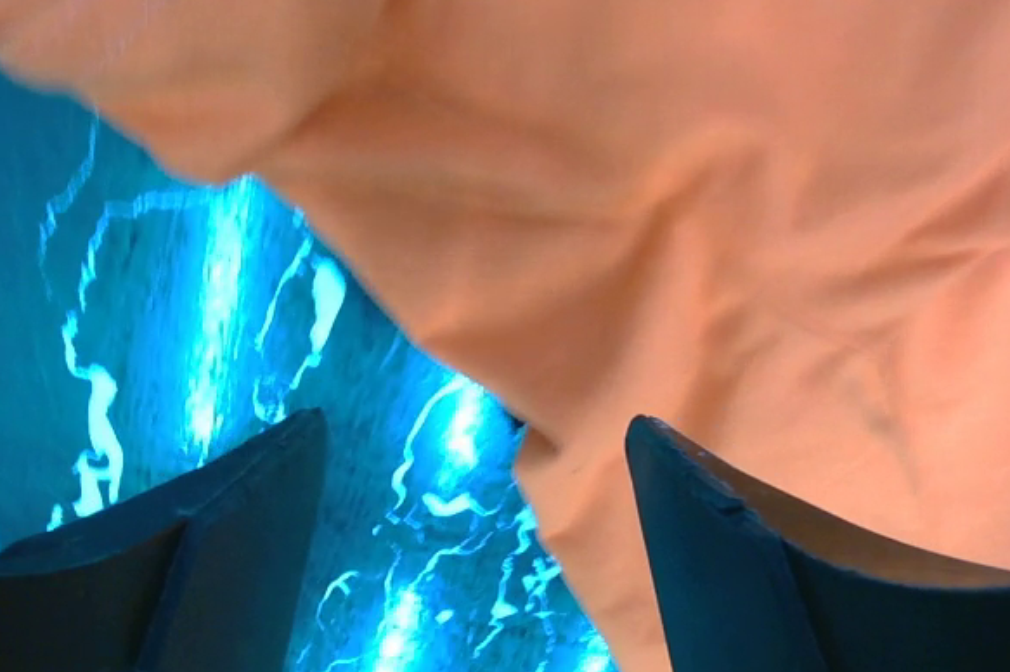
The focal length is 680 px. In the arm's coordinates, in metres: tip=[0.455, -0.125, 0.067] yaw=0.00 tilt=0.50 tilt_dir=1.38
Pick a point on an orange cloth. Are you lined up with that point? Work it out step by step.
Orange cloth: at (700, 177)
Where the gripper would land: (462, 351)
Error right in the picture ≈ 0.064 m
Error up in the picture ≈ 0.048 m
Picture right, in the arm's axes = (cos(yaw), sin(yaw)) = (cos(0.00), sin(0.00)) = (1.000, 0.000)
Picture up, in the arm's axes = (-sin(yaw), cos(yaw)) = (0.000, 1.000)
Move = error right × picture right + error up × picture up = 0.064 × (1.000, 0.000) + 0.048 × (0.000, 1.000) = (0.064, 0.048) m
New position = tip + move = (0.455, -0.125) + (0.064, 0.048) = (0.519, -0.077) m
Distance to move = √(0.064² + 0.048²) = 0.080 m
Lined up (within 0.02 m)? 0.080 ≥ 0.02, so no
